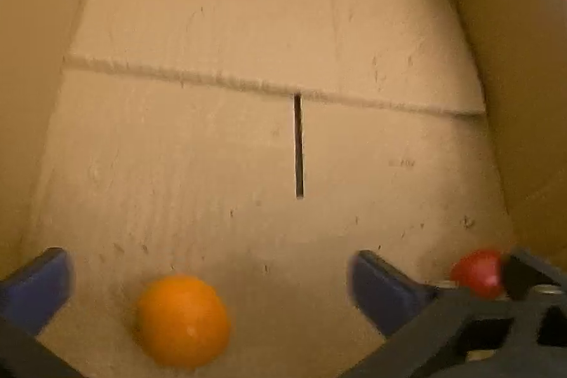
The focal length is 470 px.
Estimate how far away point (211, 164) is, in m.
0.24
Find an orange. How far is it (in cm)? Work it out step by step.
Pixel: (181, 314)
Edges: (136, 322), (230, 322)
Apparent size = 230 - 136 = 94 px
Physical size: about 3.8 cm
Depth = focal length * physical size / apparent size = 470 * 3.8 / 94 = 19.0 cm
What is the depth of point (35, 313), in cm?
11.4
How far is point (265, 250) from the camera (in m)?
0.23
